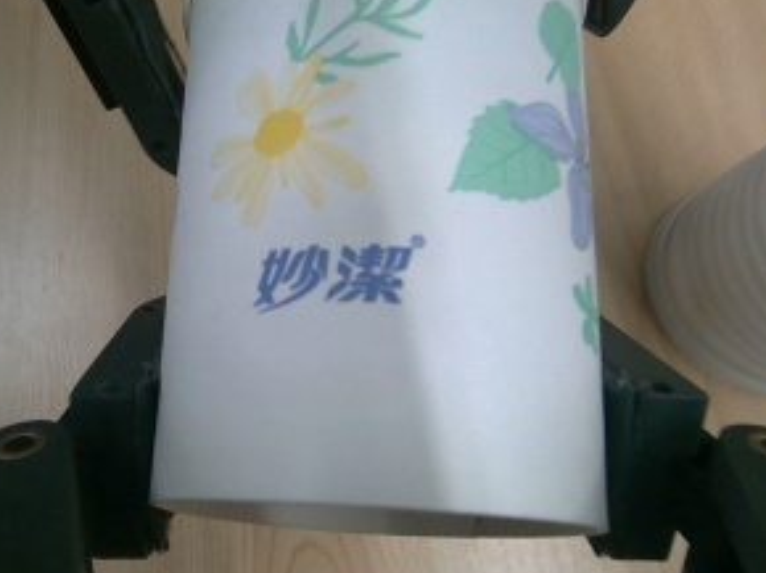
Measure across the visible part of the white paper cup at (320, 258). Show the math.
Physical size ≈ 5.2 cm
Edges: (173, 258), (592, 258)
Apparent size = 592 - 173 = 419 px
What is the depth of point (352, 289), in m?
0.061
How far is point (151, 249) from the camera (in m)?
0.192
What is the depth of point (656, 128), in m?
0.207
